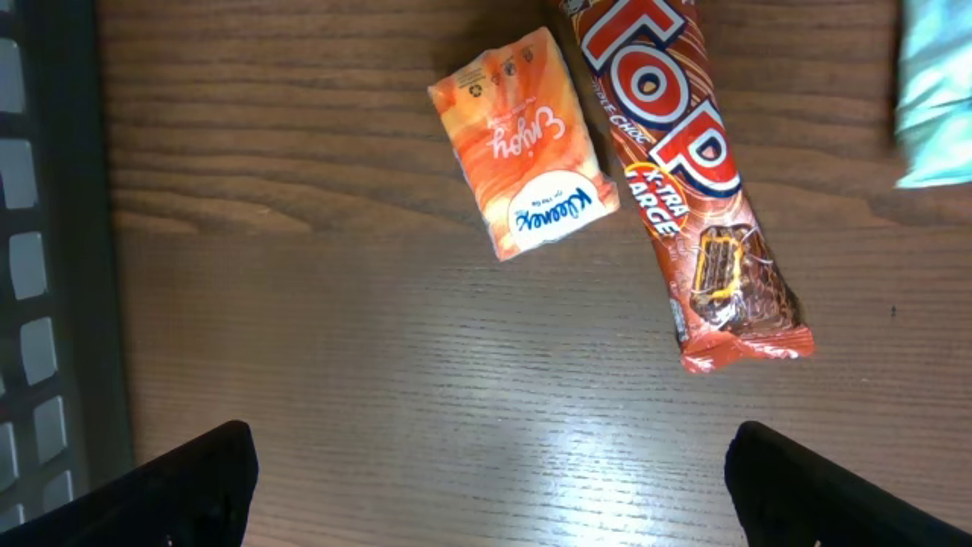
| approx. length of the orange tissue pack at (524, 151) (metres) | 0.074 |
| the orange tissue pack at (524, 151) physical width (metres) | 0.049 |
| direct distance the chocolate bar at (691, 199)–the orange tissue pack at (524, 151) (metres) | 0.067 |
